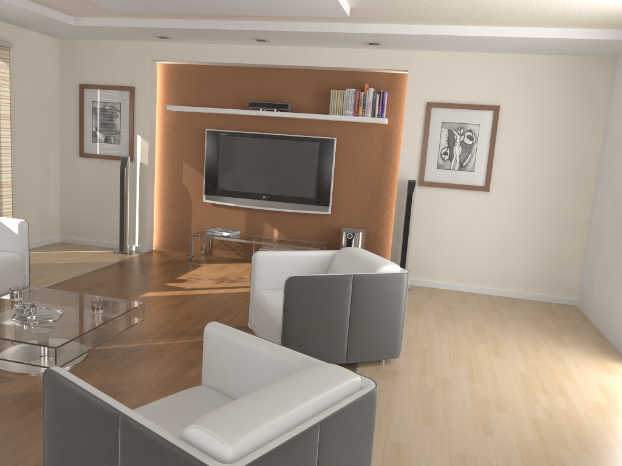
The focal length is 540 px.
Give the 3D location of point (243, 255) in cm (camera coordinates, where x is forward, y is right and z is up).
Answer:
(668, -83, -27)

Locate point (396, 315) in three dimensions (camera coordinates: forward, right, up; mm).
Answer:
(3644, 581, -561)

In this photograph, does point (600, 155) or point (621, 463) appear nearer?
point (621, 463)

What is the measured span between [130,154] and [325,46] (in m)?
2.67

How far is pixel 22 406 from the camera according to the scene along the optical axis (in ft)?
9.29

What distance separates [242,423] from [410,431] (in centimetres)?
165

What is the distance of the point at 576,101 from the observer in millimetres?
5372

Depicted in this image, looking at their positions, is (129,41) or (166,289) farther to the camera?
(129,41)

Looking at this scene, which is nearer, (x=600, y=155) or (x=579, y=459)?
(x=579, y=459)

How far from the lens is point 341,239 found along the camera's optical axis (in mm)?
6084

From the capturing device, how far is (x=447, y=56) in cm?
558

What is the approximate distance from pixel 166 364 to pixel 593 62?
484cm

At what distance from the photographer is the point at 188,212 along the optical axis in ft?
22.2

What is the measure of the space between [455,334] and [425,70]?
2.81m

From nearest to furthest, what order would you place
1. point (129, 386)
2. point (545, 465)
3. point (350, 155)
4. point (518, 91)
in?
point (545, 465) < point (129, 386) < point (518, 91) < point (350, 155)

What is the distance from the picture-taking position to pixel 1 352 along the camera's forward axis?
10.0ft

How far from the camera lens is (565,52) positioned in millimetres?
5196

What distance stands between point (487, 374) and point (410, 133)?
293 cm

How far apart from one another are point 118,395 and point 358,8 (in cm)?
342

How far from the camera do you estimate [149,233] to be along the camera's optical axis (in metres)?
6.72

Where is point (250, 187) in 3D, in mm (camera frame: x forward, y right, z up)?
(6436, -722, 548)

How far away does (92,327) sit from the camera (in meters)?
3.21

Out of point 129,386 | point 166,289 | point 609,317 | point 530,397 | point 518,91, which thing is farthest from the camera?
point 518,91
